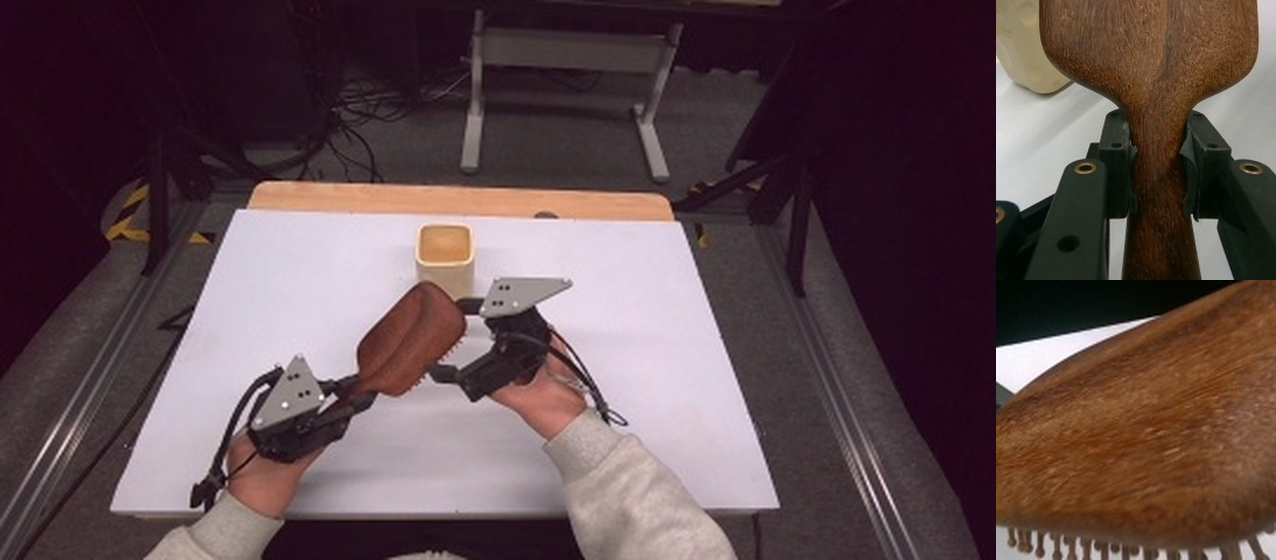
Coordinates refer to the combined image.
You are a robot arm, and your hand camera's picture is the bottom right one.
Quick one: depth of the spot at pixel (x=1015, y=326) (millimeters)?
Approx. 988 millimetres.
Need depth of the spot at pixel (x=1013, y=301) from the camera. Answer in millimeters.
Approx. 951 millimetres.
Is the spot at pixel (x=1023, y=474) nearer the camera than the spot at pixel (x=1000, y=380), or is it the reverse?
The spot at pixel (x=1023, y=474).
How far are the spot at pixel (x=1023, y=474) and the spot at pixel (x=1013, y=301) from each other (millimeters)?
Approx. 900 millimetres.
